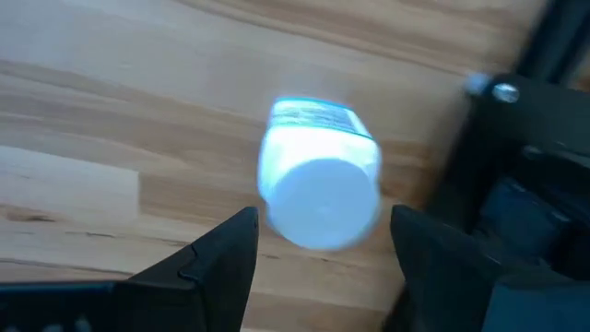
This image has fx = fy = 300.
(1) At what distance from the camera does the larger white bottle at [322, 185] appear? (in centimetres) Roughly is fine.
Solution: Around 10 centimetres.
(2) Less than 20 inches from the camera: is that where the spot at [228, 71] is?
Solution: yes
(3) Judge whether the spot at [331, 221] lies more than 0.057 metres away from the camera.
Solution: yes
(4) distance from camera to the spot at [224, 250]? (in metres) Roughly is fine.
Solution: That's 0.07 metres.
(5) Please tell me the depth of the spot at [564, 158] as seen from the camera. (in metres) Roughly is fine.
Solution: Its depth is about 0.16 metres.
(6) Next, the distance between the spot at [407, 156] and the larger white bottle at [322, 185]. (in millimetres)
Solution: Roughly 114 millimetres.
